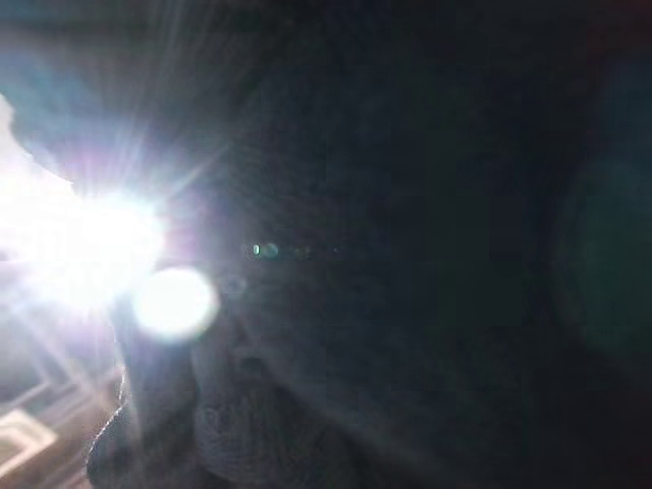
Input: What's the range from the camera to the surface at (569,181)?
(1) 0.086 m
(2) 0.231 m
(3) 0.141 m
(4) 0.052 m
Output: 1
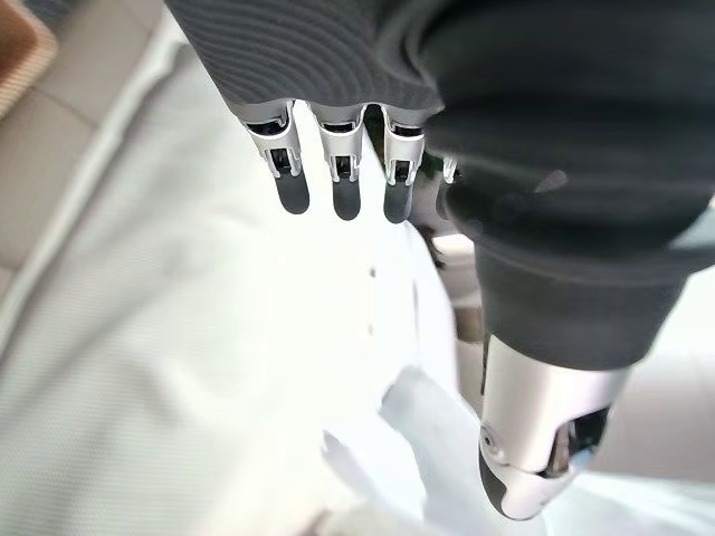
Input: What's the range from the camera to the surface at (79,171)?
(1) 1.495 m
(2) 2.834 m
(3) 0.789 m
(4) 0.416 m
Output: 4
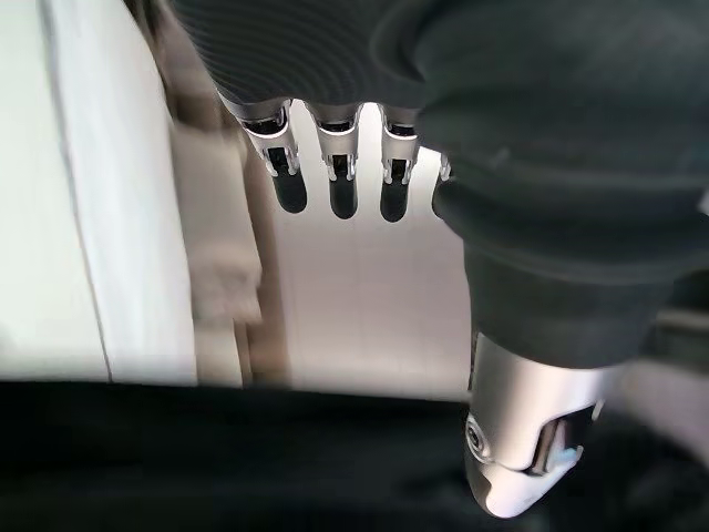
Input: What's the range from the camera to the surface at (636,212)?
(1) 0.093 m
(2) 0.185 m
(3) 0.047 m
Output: 3
